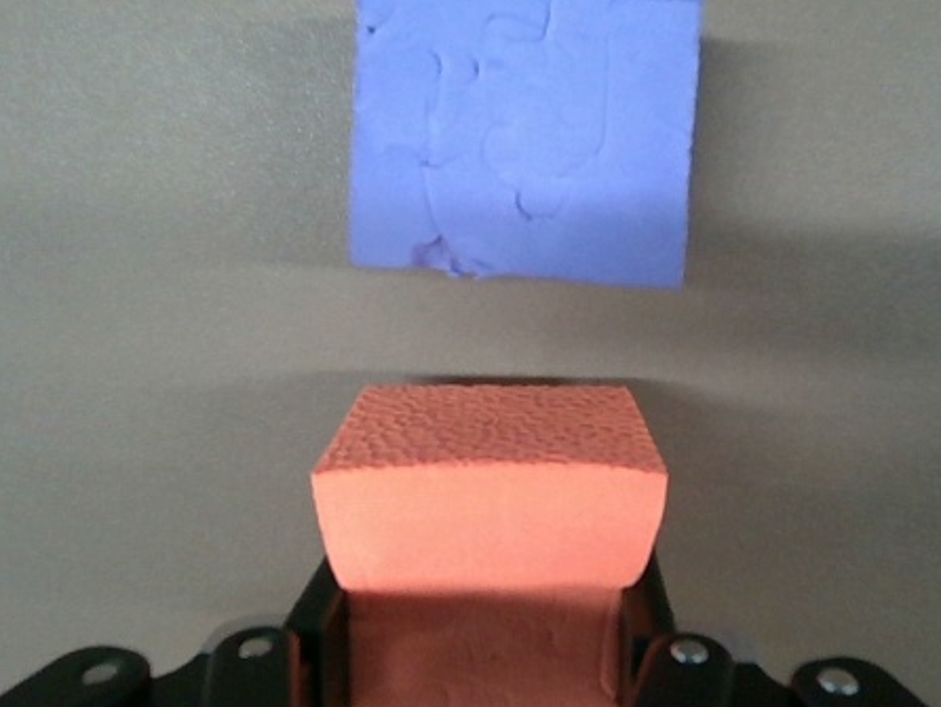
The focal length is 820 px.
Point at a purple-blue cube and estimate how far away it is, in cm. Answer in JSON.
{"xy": [528, 108], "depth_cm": 14.6}
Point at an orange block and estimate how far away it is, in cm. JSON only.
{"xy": [490, 516], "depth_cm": 14.0}
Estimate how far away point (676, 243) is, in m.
0.148
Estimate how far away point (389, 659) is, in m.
0.143
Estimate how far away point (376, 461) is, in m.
0.141
